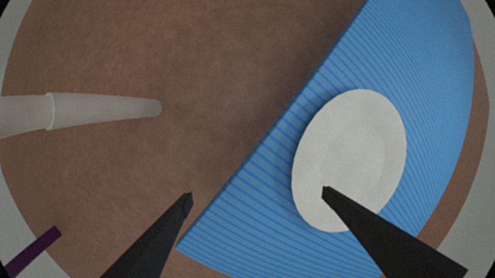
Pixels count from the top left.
In order to align with the plate at <349, 156>, should the arm translate left or right? Tell me briefly.
Aligning the TCP with the plate at <349, 156> requires a shift to the right.

Distance, please: fingertips to the spot at pixel <356, 177>. Tell me briefly.
The spot at pixel <356, 177> is located 0.23 m from the end effector's fingertips.

Within 0.03 m, is the end effector aimed at the spot at pixel <292, 181>?
No

